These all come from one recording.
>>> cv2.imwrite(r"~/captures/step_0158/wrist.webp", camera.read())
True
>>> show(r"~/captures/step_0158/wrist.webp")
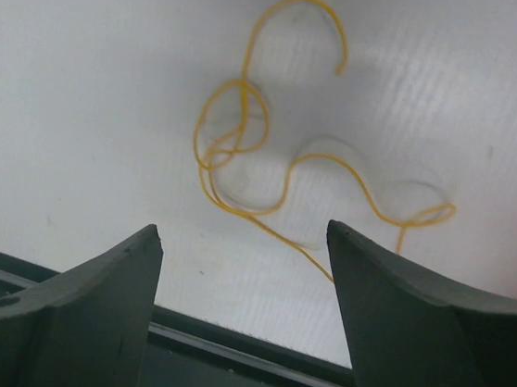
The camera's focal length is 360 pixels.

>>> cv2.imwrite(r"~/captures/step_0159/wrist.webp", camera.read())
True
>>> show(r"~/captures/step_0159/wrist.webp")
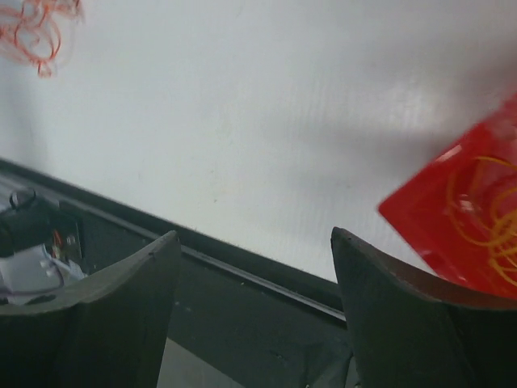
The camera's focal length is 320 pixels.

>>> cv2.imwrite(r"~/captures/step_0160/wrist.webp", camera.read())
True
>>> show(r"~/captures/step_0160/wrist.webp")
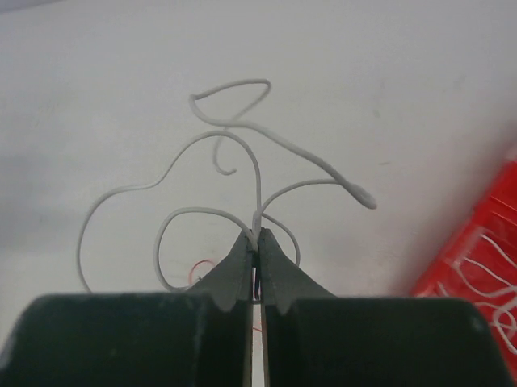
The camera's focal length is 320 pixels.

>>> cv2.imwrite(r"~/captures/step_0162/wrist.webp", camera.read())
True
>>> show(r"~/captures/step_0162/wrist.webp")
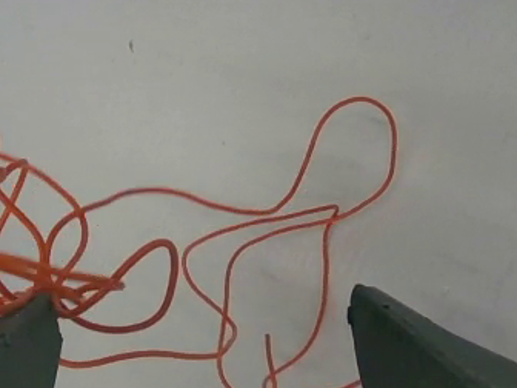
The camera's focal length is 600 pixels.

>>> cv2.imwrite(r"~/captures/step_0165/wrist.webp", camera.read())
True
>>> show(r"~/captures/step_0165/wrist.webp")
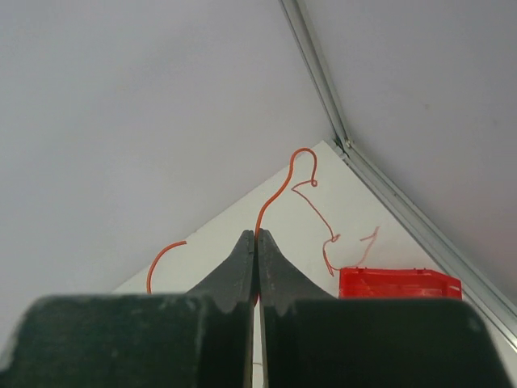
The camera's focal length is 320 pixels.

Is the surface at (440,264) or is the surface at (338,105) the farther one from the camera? The surface at (338,105).
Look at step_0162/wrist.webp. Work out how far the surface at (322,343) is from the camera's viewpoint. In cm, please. Approx. 25.6cm.
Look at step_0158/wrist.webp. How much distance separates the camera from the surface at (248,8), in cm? Approx. 17.7cm.
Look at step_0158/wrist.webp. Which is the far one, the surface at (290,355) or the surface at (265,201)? The surface at (290,355).
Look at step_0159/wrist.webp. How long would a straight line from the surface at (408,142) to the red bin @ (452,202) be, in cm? Approx. 4.9cm.
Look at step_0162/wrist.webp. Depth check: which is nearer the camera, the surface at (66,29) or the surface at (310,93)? The surface at (310,93).
